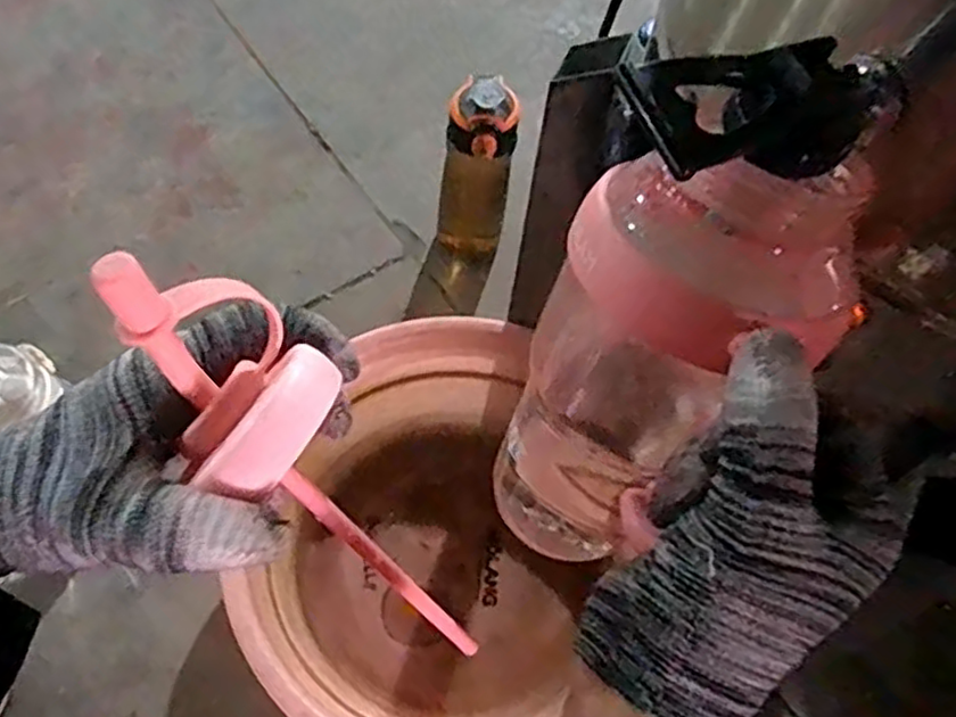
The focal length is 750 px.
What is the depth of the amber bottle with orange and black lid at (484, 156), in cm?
78.8
